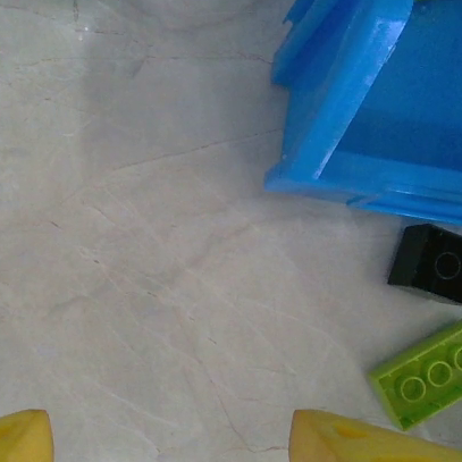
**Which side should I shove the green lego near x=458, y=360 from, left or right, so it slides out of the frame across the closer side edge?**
left

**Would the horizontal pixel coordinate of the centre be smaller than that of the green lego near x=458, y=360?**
yes

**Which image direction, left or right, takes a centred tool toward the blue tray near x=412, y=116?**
right

